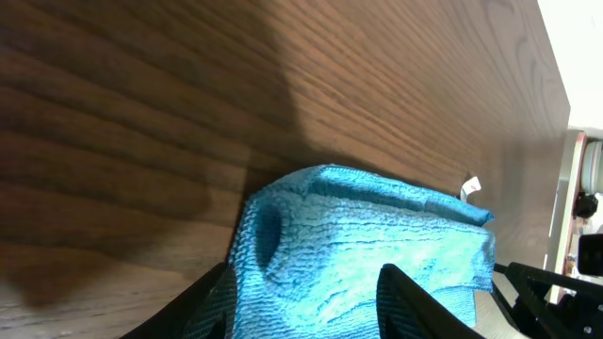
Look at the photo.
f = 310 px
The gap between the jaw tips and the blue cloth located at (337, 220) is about 4.3 cm.
